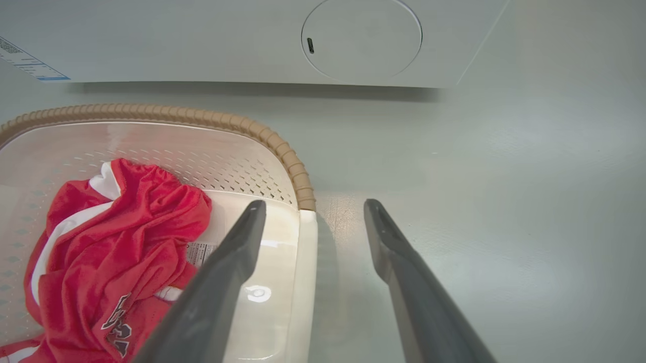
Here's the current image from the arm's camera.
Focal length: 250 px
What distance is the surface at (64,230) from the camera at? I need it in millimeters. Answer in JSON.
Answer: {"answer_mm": 196}
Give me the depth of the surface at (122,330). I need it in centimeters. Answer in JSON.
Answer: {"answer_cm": 18.0}
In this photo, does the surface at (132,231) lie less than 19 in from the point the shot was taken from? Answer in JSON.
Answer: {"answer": true}
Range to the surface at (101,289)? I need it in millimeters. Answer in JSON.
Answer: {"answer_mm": 170}
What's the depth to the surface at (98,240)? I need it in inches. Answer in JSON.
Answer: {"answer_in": 7.8}
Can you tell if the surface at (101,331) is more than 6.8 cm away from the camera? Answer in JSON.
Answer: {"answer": true}
